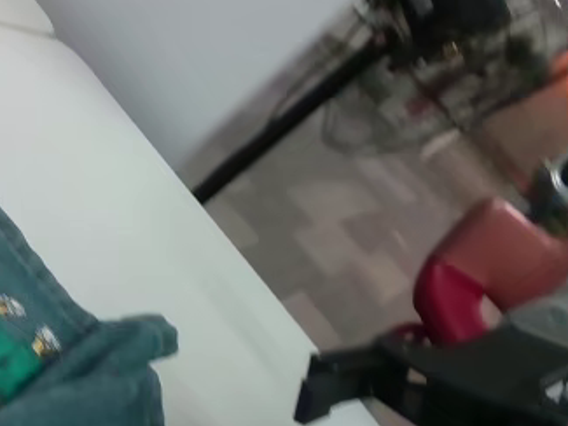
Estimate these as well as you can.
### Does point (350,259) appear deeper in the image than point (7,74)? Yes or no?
Yes.

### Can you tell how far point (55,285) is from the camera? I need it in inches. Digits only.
20.9

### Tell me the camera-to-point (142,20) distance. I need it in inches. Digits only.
36.9

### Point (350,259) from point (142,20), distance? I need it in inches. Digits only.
108.8

